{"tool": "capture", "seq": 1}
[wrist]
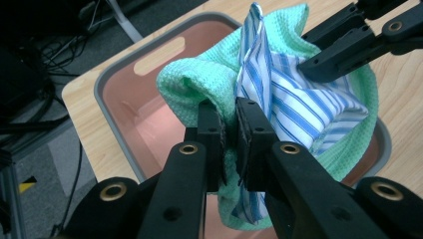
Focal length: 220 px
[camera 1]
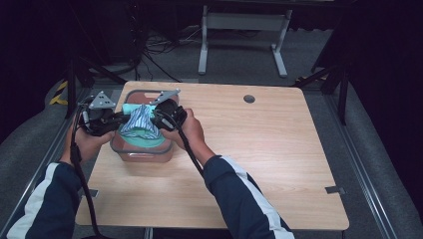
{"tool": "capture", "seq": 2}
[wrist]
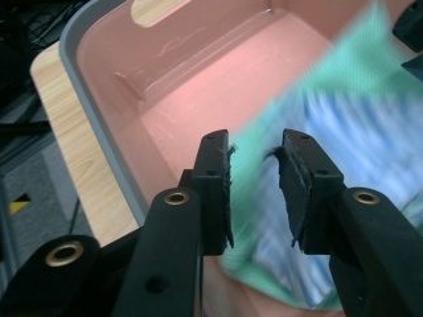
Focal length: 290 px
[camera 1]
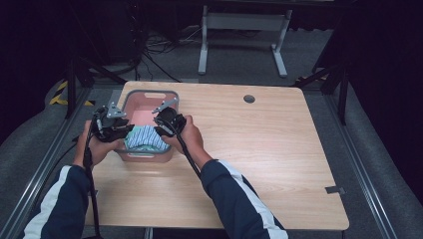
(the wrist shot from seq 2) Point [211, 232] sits 8.6 centimeters from the camera.
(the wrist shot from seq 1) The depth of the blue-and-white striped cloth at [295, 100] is 11.5 centimeters.
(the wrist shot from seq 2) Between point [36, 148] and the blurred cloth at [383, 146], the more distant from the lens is point [36, 148].
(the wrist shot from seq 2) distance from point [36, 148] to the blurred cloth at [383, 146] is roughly 137.1 centimeters
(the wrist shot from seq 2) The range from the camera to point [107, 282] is 6.6 centimeters.
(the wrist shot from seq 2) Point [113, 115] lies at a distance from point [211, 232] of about 13.4 centimeters.
